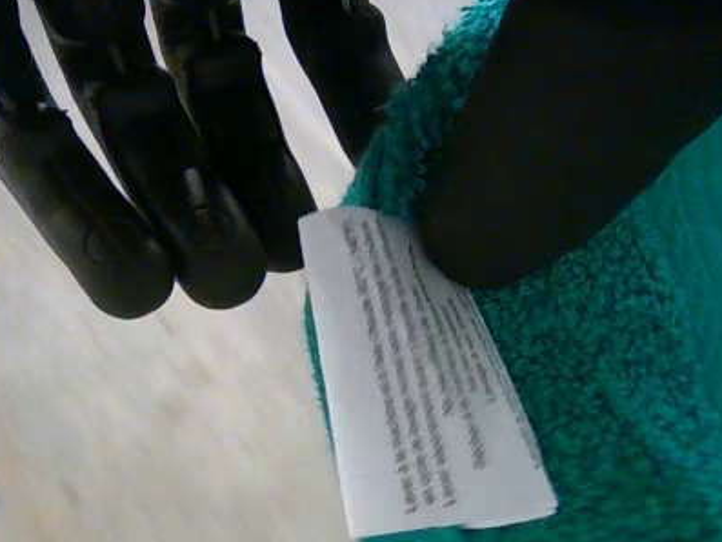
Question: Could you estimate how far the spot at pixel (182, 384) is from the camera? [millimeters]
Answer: 596 millimeters.

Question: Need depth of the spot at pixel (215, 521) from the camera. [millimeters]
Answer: 529 millimeters.

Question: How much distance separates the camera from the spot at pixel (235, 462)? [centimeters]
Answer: 55.7 centimeters.

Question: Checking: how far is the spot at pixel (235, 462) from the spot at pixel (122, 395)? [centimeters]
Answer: 11.8 centimeters.

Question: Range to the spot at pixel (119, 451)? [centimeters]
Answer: 56.1 centimeters.

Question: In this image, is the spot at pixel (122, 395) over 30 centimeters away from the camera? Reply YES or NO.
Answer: YES.

